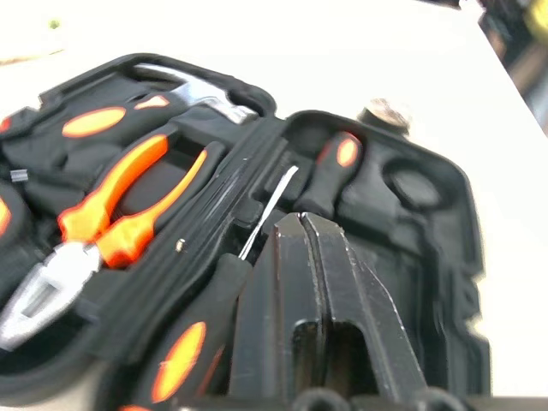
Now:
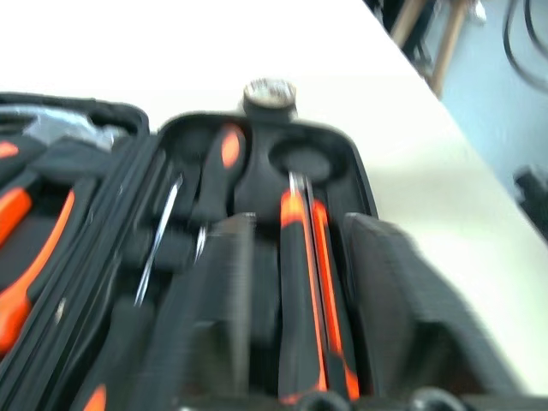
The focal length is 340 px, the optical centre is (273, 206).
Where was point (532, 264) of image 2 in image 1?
out of view
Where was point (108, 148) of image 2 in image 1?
[238, 122]
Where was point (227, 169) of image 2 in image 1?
[339, 171]
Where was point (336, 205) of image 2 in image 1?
[439, 233]
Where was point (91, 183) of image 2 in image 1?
[220, 148]
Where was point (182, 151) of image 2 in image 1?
[300, 143]
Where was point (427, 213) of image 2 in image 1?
[528, 271]
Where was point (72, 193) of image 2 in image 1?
[205, 151]
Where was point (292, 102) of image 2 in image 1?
[407, 126]
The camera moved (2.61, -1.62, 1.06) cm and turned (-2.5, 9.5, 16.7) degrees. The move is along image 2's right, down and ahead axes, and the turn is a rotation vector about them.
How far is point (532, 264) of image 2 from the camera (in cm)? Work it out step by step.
Match in image 1: out of view, so can't triangulate
Estimated depth ≈ 21.1 cm
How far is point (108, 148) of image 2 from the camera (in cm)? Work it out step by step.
Match in image 1: (238, 122)
Lens distortion: small
Without the rotation = (238, 122) rotated by (2.5, -9.5, -16.7) degrees = (153, 126)
Shift in x = 153 - 108 = 45 px
Pixels from centre = 153 - 273 = -120 px
Depth = (focal length · move right - pixels from centre · move ahead) / shift = (340 · 2.61 - (-120) · 1.06) / 45 = (887.4 - (-127.2)) / 45 = 1014.6 / 45 = 22.5 cm
